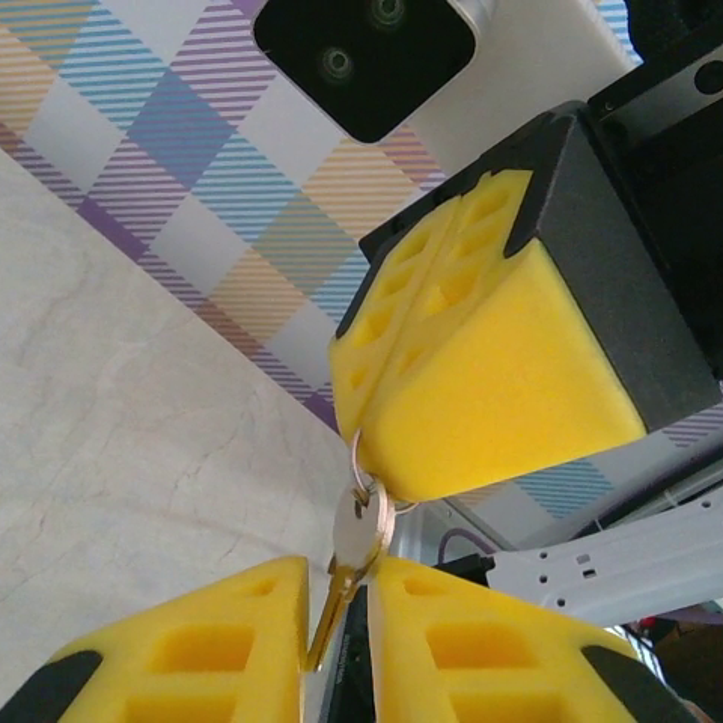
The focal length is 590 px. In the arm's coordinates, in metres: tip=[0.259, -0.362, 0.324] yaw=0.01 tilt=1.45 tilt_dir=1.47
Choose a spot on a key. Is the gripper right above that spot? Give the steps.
Key: pixel (357, 527)
Where the gripper would land: (338, 587)
Error right in the image ≈ -0.006 m (as if seen from straight overhead; perspective puts the point's pixel right of the landing spot)
Error up in the image ≈ 0.001 m
Image right, in the arm's axes = (cos(yaw), sin(yaw)) = (cos(0.01), sin(0.01)) = (1.000, 0.010)
Image up, in the arm's axes = (-sin(yaw), cos(yaw)) = (-0.010, 1.000)
Move = error right * image right + error up * image up = -0.006 * (1.000, 0.010) + 0.001 * (-0.010, 1.000) = (-0.006, 0.001) m
New position = tip + move = (0.259, -0.362) + (-0.006, 0.001) = (0.253, -0.361) m
Length of the move = sqrt((-0.006)^2 + 0.001^2) = 0.006 m
Lined up (within 0.02 m)? 0.006 < 0.02, so yes
